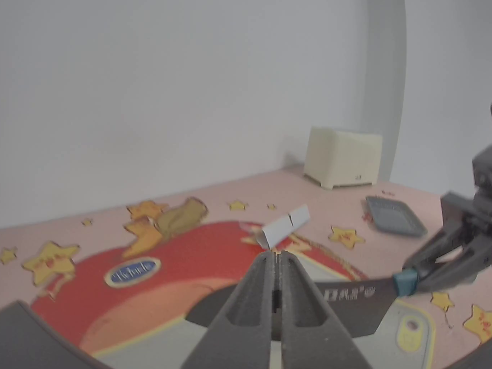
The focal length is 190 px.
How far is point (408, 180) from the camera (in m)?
1.14
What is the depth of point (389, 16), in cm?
107.8
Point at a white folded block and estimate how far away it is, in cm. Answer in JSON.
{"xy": [285, 228], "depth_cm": 27.0}
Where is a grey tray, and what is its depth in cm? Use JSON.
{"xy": [394, 216], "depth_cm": 36.5}
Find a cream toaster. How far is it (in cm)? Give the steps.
Pixel: (341, 157)
Edges: (339, 187), (346, 131)
Size in pixels = √((346 - 339)² + (187 - 131)²) = 56 px
True size ≈ 15.6 cm
Depth = focal length · true size / size in pixels = 190 · 15.6 / 56 = 52.9 cm
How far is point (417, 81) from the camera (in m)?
1.02
